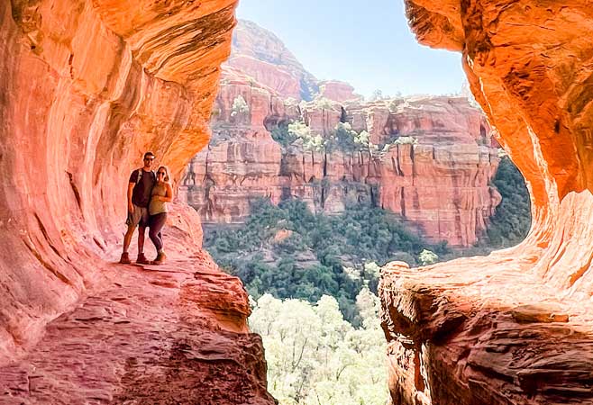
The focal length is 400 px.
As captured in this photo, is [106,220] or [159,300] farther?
[106,220]

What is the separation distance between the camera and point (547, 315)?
4250 millimetres

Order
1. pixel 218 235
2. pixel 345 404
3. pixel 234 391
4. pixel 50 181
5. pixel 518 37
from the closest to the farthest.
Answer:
pixel 234 391
pixel 50 181
pixel 518 37
pixel 345 404
pixel 218 235

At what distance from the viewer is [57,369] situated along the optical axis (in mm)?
2494

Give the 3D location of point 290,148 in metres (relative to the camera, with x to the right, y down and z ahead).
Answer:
(-0.50, -4.67, 34.50)

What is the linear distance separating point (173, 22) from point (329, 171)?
29.5m

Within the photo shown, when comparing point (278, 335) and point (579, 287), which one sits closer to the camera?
point (579, 287)

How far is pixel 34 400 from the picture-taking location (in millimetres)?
2154

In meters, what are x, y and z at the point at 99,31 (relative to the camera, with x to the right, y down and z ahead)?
(-2.37, -2.06, 4.84)

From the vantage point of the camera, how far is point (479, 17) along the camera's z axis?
207 inches

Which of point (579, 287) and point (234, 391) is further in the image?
point (579, 287)

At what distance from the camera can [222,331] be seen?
359 centimetres

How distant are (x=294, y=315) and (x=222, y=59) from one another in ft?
40.5

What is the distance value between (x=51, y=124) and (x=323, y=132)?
33327 millimetres

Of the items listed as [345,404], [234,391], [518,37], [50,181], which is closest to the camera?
[234,391]

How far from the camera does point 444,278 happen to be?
6906mm

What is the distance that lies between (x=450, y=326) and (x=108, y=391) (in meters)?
3.91

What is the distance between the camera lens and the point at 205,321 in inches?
145

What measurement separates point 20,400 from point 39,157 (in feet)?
8.74

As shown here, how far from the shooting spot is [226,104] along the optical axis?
34.0 metres

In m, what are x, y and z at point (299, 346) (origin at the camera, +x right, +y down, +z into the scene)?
(0.13, 6.06, 16.98)

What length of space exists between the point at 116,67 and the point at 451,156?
30.4m

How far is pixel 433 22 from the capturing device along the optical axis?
25.8ft
